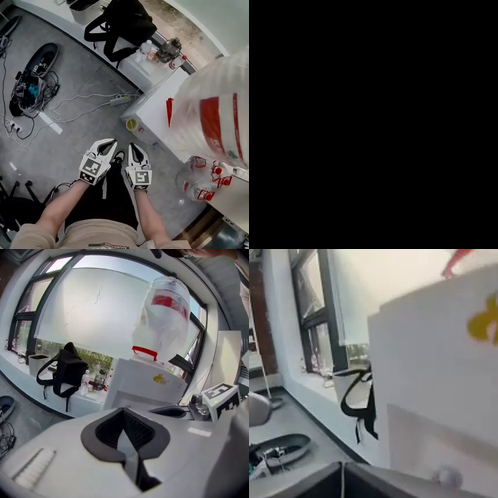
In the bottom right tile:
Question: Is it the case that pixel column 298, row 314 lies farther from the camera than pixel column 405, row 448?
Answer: Yep.

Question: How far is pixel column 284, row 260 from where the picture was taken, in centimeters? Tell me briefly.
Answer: Depth: 193.7 centimeters.

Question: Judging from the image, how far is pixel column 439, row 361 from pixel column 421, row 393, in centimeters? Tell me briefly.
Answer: They're about 3.3 centimeters apart.

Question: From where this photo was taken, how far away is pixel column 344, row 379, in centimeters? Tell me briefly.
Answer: 106.4 centimeters, roughly.

